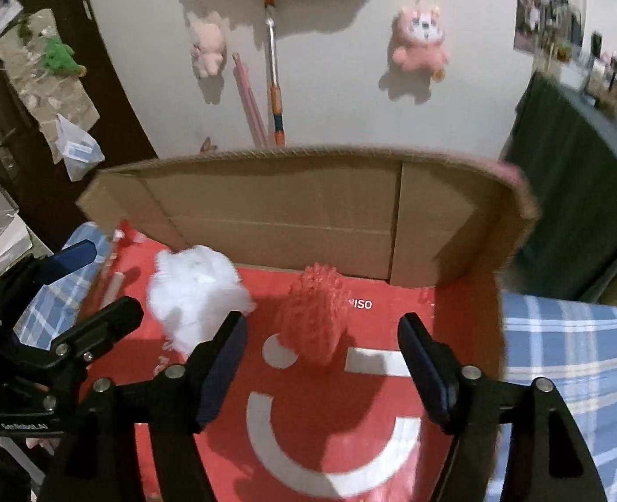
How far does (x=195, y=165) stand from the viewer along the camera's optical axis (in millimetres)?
178

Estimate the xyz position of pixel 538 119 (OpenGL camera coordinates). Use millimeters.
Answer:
(743, 428, -568)

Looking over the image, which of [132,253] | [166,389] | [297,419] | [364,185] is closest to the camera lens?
[166,389]

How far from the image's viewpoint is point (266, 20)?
0.678 meters

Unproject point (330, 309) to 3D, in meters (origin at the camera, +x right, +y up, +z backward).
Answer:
(0.015, -0.040, -0.186)

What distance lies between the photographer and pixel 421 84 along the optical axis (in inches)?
30.15

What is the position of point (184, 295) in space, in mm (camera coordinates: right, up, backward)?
(-99, -35, -200)

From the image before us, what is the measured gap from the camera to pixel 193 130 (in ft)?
3.949

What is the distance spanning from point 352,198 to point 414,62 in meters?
0.767

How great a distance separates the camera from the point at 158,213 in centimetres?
23.8

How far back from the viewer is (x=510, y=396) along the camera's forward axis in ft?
0.195

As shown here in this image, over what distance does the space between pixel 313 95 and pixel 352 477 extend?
3.573 feet

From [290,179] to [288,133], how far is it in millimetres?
1047

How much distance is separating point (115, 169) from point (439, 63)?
877 millimetres

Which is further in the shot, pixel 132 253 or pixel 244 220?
pixel 132 253

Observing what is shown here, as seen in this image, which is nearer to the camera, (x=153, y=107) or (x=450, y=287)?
(x=450, y=287)

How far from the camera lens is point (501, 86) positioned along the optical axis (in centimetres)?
63.9

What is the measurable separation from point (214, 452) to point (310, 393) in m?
0.103

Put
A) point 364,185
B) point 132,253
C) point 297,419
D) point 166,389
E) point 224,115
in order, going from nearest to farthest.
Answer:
point 166,389 → point 364,185 → point 297,419 → point 132,253 → point 224,115

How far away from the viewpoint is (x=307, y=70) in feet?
2.760

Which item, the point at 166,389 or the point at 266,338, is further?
the point at 266,338

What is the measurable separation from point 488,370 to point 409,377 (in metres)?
0.076

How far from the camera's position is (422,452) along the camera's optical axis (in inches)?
5.96
